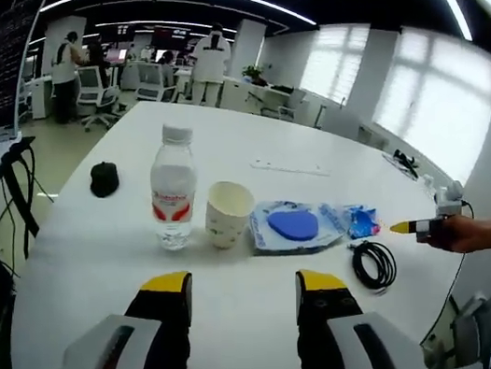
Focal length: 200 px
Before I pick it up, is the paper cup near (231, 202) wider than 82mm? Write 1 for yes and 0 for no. 0
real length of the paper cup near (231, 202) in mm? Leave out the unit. 97
